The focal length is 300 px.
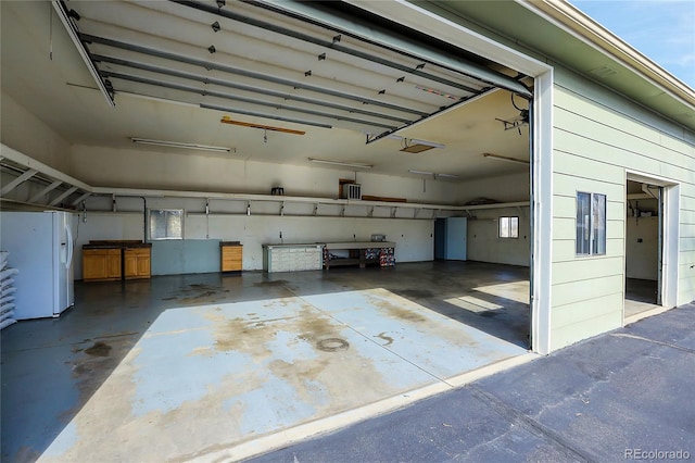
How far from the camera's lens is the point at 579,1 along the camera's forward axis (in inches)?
112

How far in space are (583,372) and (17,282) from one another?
6816 mm

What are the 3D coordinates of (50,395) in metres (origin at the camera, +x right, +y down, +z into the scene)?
(-2.32, 1.28, 2.34)

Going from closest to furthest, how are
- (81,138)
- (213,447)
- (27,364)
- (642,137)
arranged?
(213,447) < (27,364) < (642,137) < (81,138)

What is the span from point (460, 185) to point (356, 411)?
12.5 m

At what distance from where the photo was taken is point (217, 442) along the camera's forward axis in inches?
72.7

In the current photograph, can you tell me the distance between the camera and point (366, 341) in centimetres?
354

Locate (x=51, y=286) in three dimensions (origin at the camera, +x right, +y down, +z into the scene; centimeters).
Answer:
(-420, 78, 425)

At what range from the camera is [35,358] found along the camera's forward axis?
2994 millimetres

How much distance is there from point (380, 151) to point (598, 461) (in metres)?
7.14

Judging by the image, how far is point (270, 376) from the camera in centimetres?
270

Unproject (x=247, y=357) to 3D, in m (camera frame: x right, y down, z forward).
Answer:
(-1.04, 1.29, 3.09)

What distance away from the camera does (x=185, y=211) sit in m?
8.55

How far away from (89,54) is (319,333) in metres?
4.04

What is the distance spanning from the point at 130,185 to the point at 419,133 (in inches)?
293

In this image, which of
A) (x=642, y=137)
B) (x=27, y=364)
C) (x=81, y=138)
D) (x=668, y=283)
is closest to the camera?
(x=27, y=364)

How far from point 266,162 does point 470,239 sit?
8.95m

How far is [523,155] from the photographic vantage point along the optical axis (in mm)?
8266

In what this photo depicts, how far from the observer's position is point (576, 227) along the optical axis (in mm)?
3436

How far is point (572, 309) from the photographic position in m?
3.43

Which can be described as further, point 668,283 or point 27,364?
point 668,283

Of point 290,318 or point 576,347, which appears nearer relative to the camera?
point 576,347

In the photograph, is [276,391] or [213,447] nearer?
[213,447]
